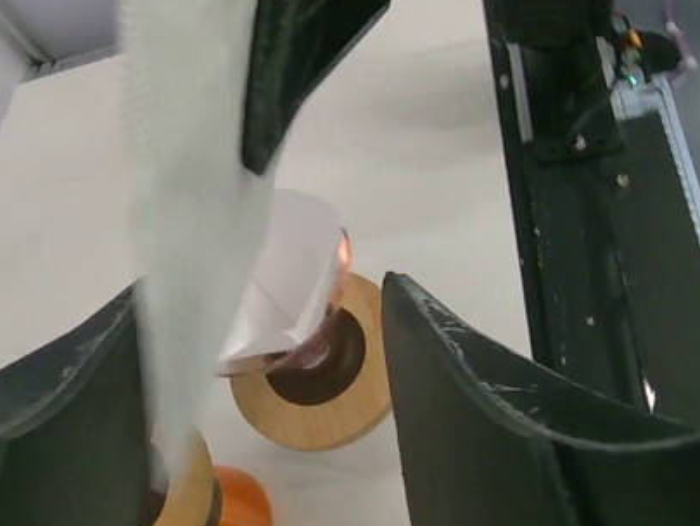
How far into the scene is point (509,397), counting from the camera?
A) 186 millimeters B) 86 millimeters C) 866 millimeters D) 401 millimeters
B
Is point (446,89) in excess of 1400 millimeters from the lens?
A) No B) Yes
A
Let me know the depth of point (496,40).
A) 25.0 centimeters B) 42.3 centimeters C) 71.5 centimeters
C
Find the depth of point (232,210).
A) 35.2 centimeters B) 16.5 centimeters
B
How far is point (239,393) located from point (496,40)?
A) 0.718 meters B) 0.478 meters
B
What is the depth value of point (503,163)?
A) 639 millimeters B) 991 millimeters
A
